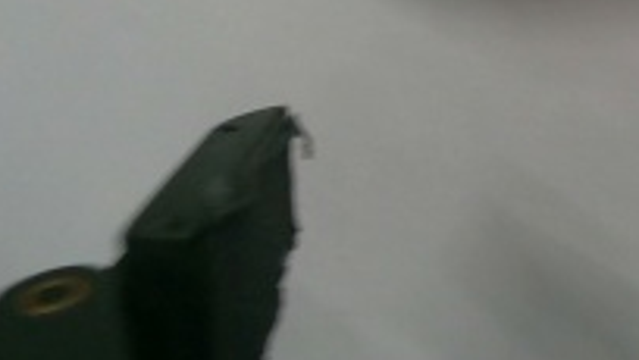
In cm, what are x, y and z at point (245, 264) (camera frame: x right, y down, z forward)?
(-0.8, 0.9, 8.0)

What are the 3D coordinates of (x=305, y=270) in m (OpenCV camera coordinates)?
(-0.002, 0.019, 0.149)

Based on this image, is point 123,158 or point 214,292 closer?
point 214,292

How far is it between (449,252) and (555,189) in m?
0.027

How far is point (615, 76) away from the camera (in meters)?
0.150

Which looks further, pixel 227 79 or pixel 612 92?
pixel 227 79

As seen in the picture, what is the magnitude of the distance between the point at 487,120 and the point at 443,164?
0.015 m

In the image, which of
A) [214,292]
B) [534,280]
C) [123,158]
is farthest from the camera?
[123,158]

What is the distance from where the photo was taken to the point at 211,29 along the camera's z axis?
0.578 feet

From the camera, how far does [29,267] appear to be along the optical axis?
0.163 meters

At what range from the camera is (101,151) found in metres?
0.170

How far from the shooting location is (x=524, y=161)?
0.148m

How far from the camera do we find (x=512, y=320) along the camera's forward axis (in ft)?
0.450

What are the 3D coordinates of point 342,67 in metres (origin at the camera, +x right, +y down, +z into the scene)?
(0.006, -0.027, 0.165)

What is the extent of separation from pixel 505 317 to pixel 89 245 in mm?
92

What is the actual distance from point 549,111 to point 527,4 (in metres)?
0.030

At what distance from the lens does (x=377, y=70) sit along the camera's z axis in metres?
0.163

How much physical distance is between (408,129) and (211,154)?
77mm

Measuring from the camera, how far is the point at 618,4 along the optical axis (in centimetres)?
15.7

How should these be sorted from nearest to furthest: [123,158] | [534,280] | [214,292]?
[214,292]
[534,280]
[123,158]

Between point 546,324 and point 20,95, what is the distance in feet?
0.446

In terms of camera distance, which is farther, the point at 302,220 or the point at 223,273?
the point at 302,220

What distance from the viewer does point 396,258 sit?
0.146m
